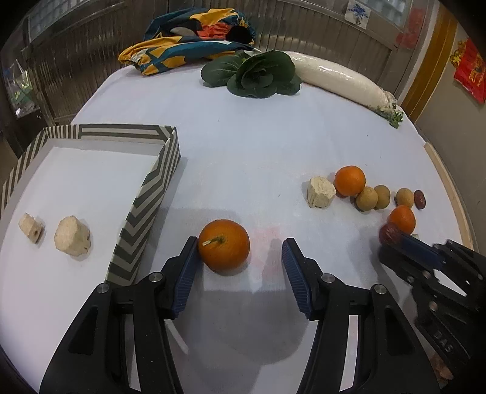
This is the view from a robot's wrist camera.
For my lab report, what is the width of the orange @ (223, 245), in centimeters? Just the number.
3.0
